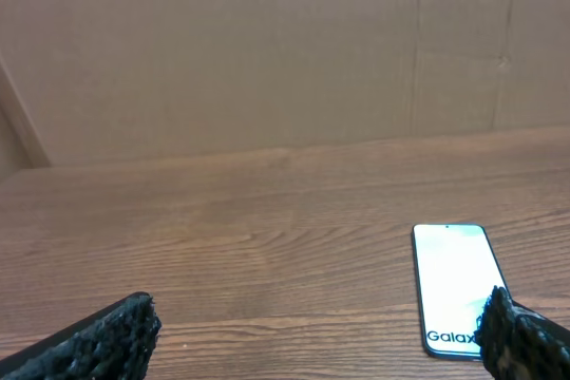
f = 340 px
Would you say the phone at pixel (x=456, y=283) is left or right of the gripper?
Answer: Right.
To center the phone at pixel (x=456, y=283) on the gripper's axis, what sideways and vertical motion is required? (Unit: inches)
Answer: Right 4.6 in, then down 5.2 in.
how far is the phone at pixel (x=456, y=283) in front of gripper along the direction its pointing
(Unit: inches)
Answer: ~6.4 in.
